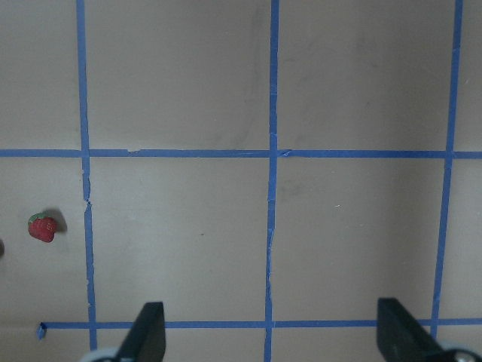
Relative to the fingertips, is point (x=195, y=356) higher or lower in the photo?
Lower.
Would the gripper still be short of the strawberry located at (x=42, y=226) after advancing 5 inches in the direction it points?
Yes.
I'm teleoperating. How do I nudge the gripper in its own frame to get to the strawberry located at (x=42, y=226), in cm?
Left: 26.2 centimetres, down: 2.5 centimetres, forward: 26.7 centimetres.
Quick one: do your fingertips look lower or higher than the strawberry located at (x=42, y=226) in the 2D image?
Lower.
